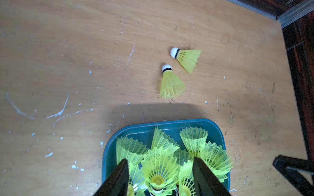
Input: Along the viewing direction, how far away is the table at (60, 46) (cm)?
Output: Estimated at 25.7 centimetres.
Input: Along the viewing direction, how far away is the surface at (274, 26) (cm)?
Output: Estimated at 50.5 centimetres.
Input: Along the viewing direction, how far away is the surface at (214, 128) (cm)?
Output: Estimated at 25.4 centimetres.
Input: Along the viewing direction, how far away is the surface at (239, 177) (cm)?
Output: Estimated at 32.7 centimetres.
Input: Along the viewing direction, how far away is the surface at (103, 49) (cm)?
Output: Estimated at 28.2 centimetres.
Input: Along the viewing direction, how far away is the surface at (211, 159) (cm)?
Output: Estimated at 24.1 centimetres.
